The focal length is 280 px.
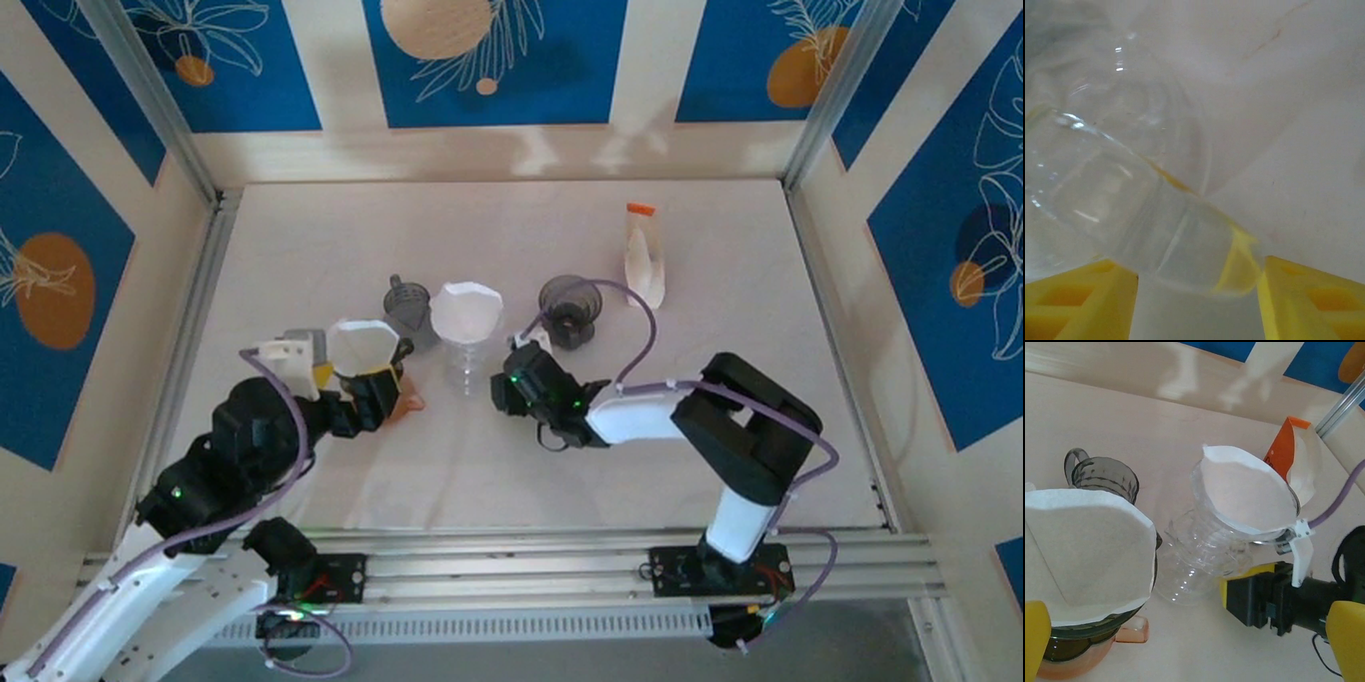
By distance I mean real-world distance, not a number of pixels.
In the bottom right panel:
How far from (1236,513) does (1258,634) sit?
21.2 cm

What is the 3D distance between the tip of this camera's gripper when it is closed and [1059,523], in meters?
0.135

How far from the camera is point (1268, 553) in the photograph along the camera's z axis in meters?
0.485

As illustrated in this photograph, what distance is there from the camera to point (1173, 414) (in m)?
0.634

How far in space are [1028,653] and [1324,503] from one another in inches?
27.00

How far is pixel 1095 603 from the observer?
21.0 centimetres

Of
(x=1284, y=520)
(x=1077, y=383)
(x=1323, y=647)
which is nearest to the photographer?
(x=1284, y=520)

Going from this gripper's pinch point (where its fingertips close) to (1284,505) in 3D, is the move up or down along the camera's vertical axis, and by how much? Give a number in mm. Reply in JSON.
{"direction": "up", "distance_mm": 42}

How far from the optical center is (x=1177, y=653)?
1.061ft

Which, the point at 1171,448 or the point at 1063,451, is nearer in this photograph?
the point at 1063,451

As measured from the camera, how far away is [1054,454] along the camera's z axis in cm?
42.7

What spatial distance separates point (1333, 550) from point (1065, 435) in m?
0.551

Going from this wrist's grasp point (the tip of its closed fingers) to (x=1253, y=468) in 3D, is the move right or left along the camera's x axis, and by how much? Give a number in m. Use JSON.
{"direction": "right", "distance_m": 0.062}

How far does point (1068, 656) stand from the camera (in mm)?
198

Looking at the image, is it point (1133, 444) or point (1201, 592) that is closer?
point (1201, 592)

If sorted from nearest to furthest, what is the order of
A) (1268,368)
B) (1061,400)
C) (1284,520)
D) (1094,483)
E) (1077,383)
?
(1284,520)
(1094,483)
(1061,400)
(1077,383)
(1268,368)

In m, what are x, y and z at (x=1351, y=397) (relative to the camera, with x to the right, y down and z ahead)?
(0.464, -0.342, 0.839)

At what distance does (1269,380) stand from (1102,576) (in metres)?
0.693

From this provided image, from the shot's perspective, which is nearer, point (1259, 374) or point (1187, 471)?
point (1187, 471)

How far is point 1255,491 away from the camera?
0.281 m

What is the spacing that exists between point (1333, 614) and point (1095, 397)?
1.937ft

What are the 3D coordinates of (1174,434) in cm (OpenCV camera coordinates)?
(-4.4, -16.4, 58.7)

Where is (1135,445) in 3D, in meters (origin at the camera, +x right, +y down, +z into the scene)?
(-0.111, -0.124, 0.517)

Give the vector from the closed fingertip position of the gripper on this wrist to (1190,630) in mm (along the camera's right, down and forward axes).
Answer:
(-4, 113, 253)

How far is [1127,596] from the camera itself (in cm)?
18.2

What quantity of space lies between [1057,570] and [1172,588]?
188mm

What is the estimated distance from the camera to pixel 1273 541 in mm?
313
